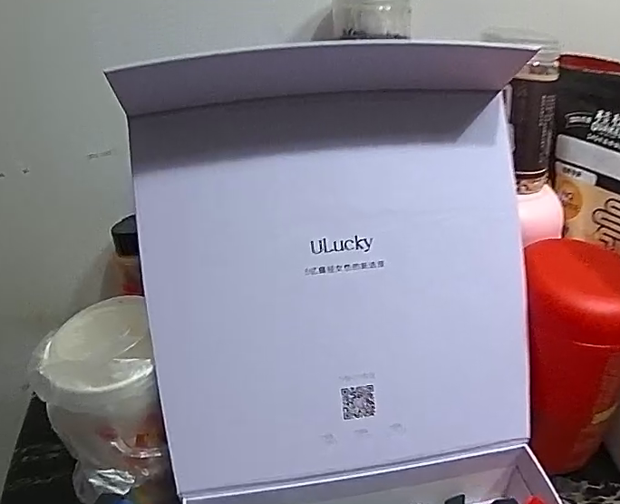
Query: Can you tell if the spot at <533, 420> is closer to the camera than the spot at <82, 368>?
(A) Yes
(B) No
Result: (B) No
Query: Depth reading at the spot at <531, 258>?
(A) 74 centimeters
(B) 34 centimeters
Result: (B) 34 centimeters
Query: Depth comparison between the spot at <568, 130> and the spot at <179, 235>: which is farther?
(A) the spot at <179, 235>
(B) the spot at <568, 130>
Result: (B) the spot at <568, 130>
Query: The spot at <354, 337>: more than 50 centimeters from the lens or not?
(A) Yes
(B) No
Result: (B) No
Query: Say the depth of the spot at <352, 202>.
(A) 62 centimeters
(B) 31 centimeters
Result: (B) 31 centimeters
